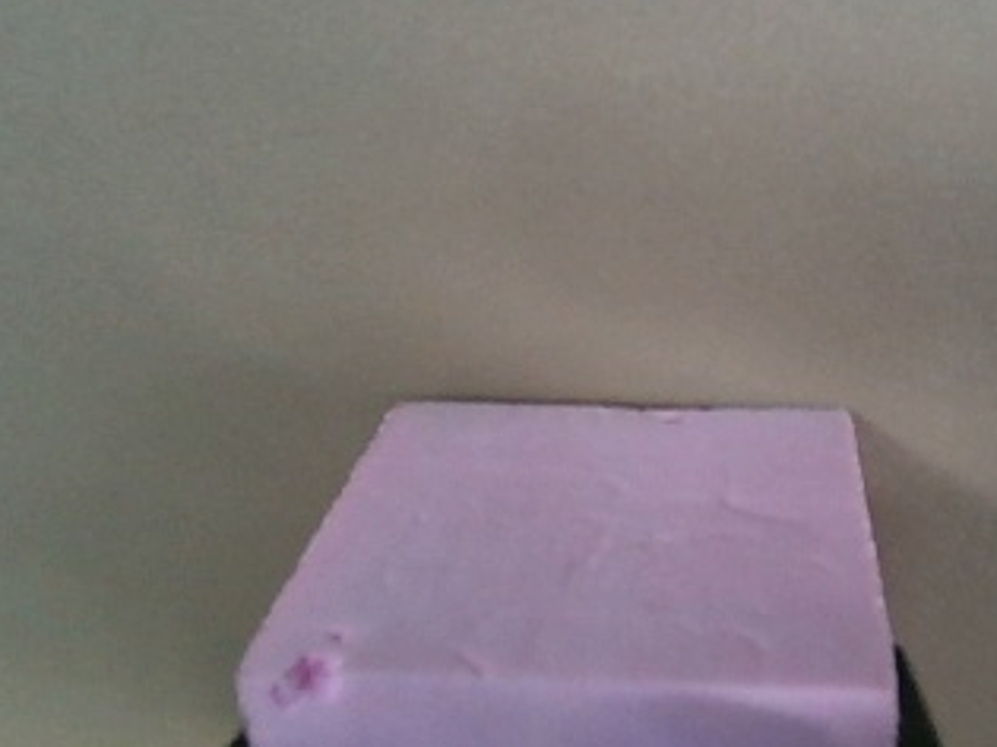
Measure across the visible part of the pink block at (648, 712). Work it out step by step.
True span ≈ 6.3 cm
Endpoints: (242, 712), (894, 712)
Span in pixels = 894 - 242 = 652 px
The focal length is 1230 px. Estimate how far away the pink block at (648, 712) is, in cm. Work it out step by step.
Depth = focal length · true span / span in pixels = 1230 · 6.3 / 652 = 11.9 cm
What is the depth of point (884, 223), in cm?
15.6
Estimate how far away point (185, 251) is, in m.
0.168
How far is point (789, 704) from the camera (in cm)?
11.4
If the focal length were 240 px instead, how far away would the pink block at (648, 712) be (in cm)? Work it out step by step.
Depth = focal length · true span / span in pixels = 240 · 6.3 / 652 = 2.3 cm
